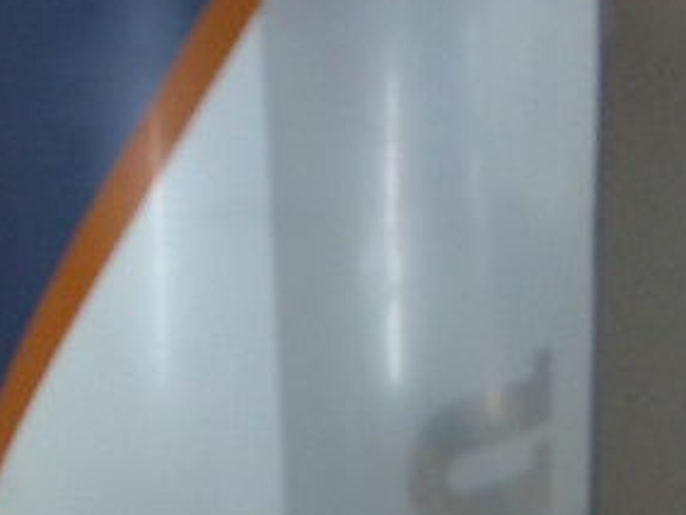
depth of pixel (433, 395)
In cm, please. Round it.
10 cm
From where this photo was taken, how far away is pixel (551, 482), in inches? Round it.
5 in
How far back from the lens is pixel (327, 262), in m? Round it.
0.10 m
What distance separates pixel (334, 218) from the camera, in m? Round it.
0.10 m
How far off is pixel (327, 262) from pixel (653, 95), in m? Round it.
0.09 m
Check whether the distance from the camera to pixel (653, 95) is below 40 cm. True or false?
True
